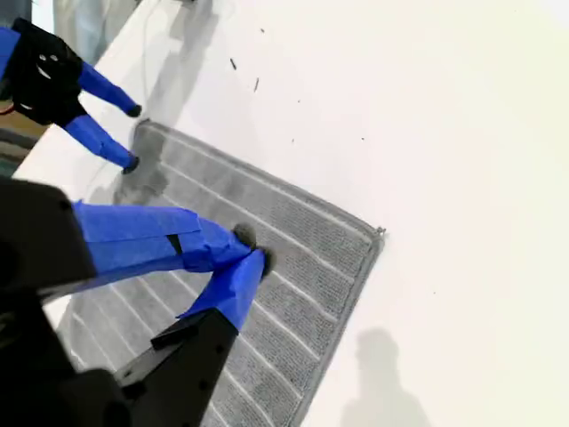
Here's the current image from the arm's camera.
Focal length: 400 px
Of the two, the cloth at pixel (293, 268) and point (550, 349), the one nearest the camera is point (550, 349).
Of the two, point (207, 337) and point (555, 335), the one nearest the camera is point (207, 337).
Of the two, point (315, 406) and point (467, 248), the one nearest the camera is point (467, 248).
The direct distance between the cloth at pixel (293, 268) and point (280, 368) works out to 2.4 inches.
